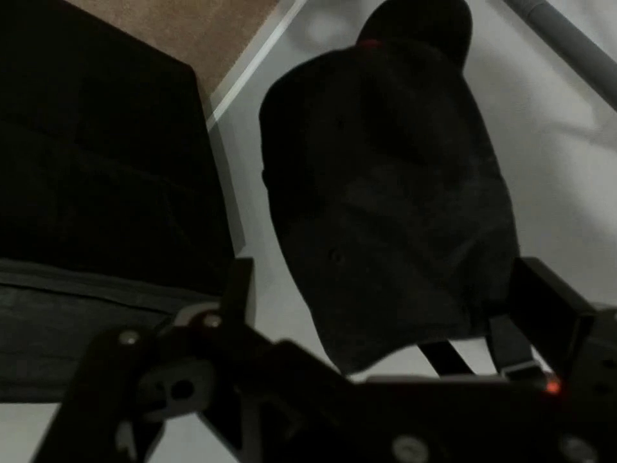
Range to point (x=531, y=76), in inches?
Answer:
Roughly 25.9 in from the viewpoint.
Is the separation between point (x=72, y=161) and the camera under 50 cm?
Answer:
nope
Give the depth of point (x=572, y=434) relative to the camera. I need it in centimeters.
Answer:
It's about 7.2 cm away.
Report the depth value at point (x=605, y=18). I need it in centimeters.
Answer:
About 60.0 cm.
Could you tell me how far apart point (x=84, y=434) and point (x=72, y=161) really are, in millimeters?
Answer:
Somewhere around 824 mm.
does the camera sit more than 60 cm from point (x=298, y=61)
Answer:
yep
